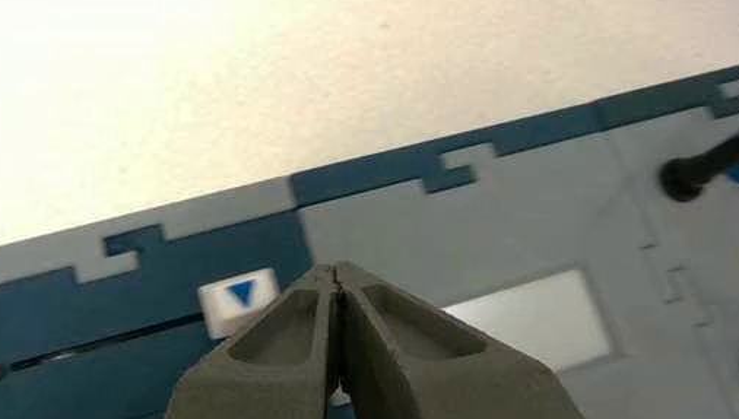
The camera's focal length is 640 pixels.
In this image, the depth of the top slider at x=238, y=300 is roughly 153 millimeters.
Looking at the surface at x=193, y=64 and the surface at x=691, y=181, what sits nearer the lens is the surface at x=691, y=181.
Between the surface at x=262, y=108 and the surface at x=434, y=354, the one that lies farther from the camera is the surface at x=262, y=108.
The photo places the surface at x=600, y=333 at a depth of 185 millimeters.
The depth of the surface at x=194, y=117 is 268 millimeters.
